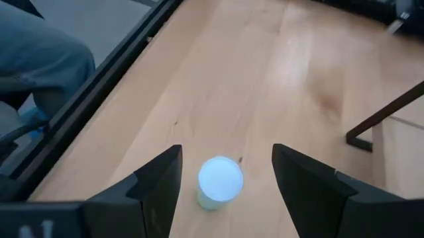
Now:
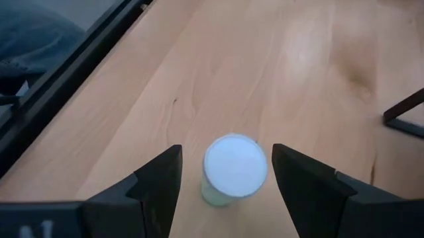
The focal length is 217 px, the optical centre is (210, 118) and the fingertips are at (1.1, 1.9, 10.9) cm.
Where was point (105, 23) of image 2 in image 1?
[118, 55]
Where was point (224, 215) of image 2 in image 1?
[213, 218]
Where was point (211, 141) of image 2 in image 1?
[204, 160]
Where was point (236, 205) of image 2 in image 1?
[223, 209]
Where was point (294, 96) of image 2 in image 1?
[274, 119]
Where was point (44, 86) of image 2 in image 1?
[68, 111]
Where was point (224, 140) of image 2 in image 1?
[214, 160]
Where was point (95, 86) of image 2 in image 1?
[109, 112]
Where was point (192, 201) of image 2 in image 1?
[189, 206]
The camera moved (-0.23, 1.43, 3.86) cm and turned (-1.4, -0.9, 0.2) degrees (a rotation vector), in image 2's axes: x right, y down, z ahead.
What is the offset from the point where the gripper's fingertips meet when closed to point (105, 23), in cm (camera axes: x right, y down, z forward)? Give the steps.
Same point in image 1: (118, 55)
Lens distortion: small
Without the rotation = (118, 55) rotated by (1.4, 0.9, -0.2) degrees = (121, 50)
Parallax in y = 50 - 23 = 27 px
Pixels from centre = 50 - 118 = -68 px
Depth = (focal length * move down - pixels from centre * move ahead) / parallax = (217 * 1.43 - (-68) * 3.86) / 27 = (310.31 - (-262.48)) / 27 = 572.79 / 27 = 21.2 cm
Right of the camera ~ -10.4 cm
Down from the camera ~ -9.4 cm
From the fingertips = (right, down, depth) - fingertips = (-10.4, -9.4, 21.2) - (1.1, 1.9, 10.9) = (-11.5, -11.3, 10.3) cm
Between the fingers? no
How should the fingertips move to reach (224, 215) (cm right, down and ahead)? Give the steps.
Same point in image 1: (213, 218)
Lens distortion: small
Without the rotation = (213, 218) rotated by (1.4, 0.9, -0.2) degrees = (217, 212)
Parallax in x = 217 - 224 = -7 px, too small to triangulate
Depth ~ 13.5 cm
Right of the camera = (x - centre x) * depth / focal length = (224 - 210) * 13.5 / 217 = 0.9 cm
Down from the camera = (y - centre y) * depth / focal length = (215 - 118) * 13.5 / 217 = 6.0 cm
From the fingertips = (right, down, depth) - fingertips = (0.9, 6.0, 13.5) - (1.1, 1.9, 10.9) = (-0.2, 4.1, 2.6) cm
Between the fingers? no
